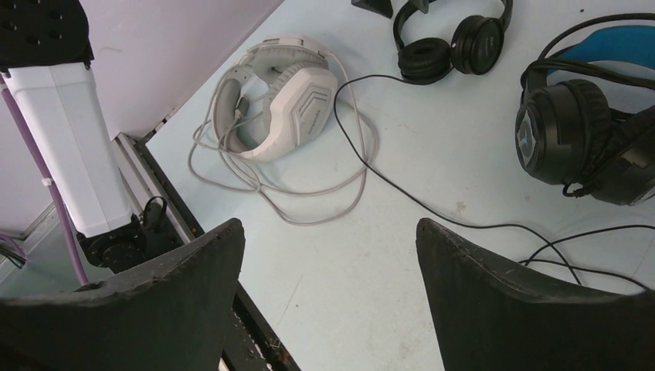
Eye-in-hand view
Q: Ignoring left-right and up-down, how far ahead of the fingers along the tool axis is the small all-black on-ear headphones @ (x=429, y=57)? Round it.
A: 0.31 m
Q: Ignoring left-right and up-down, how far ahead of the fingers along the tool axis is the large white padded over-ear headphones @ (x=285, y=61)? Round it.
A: 0.34 m
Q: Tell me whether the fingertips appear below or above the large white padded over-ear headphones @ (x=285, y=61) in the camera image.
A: below
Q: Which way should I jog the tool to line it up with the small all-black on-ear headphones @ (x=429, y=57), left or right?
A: right
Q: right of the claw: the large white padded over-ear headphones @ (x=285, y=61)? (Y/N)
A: N
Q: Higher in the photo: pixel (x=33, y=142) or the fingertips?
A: pixel (x=33, y=142)
